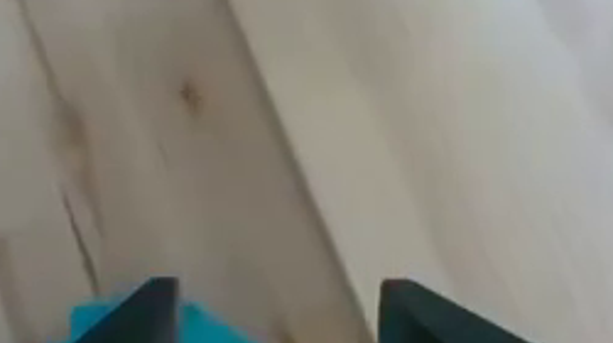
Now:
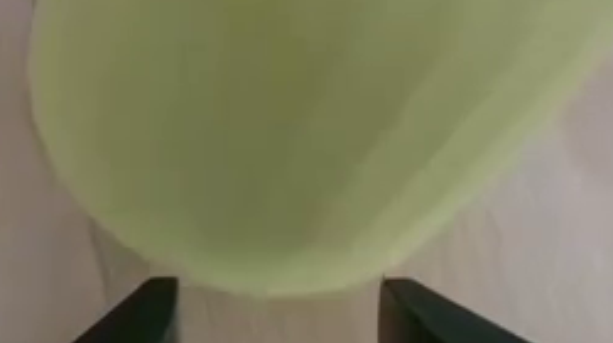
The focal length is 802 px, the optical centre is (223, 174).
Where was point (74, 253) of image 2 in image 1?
[221, 183]
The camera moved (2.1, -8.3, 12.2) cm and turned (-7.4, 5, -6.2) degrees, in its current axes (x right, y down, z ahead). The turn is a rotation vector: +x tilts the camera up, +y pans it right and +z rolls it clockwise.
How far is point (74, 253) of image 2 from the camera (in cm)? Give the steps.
Match in image 1: (221, 183)
Lens distortion: small
Without the rotation = (221, 183) rotated by (7.4, -5, 6.2) degrees = (155, 75)
Disparity in y = 75 − 253 = -178 px
Pixels from centre = 75 − 174 = -99 px
Depth = (focal length × move down − pixels from centre × move ahead) / disparity = (802 × (-8.3) − (-99) × 12.2) / (-178) = (-6656.6 − (-1207.8)) / (-178) = -5448.8 / (-178) = 30.6 cm
